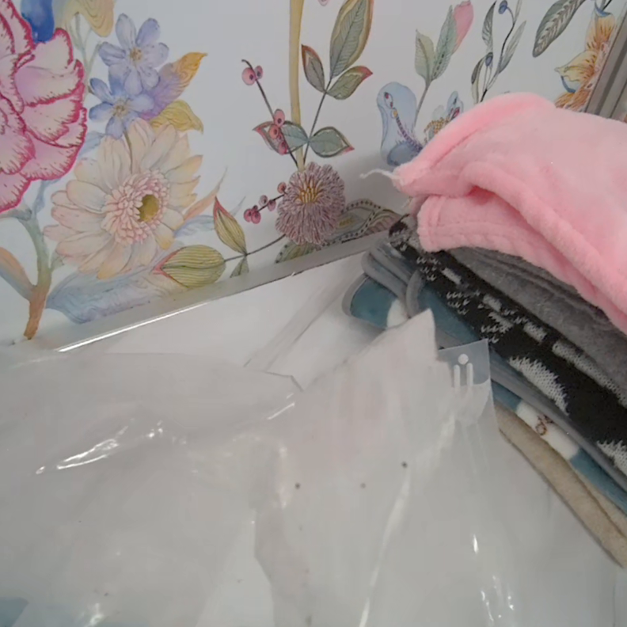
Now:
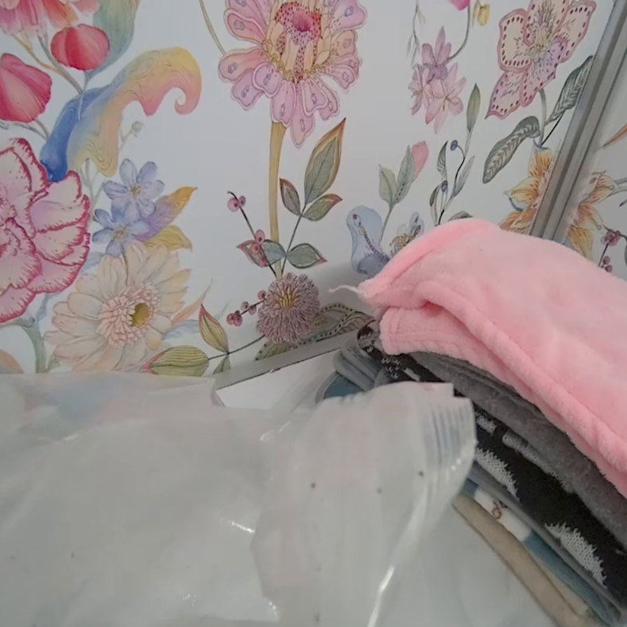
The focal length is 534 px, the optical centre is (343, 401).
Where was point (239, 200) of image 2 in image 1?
[255, 71]
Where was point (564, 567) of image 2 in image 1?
[614, 487]
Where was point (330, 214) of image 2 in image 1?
[358, 91]
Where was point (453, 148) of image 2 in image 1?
[501, 10]
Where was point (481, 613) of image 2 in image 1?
[520, 533]
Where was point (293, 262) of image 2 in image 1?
[316, 149]
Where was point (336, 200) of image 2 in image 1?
[366, 74]
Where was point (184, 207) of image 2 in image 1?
[192, 78]
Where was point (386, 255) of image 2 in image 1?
[420, 142]
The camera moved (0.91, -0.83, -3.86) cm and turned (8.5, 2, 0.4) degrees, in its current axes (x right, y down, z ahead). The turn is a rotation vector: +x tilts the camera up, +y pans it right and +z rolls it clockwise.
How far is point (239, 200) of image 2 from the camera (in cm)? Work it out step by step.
Match in image 1: (255, 71)
Lens distortion: small, but non-square pixels can throw off triangulation
Estimated depth ≈ 51.6 cm
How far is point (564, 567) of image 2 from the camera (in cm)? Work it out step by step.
Match in image 1: (614, 487)
Lens distortion: small, but non-square pixels can throw off triangulation
Estimated depth ≈ 39.3 cm
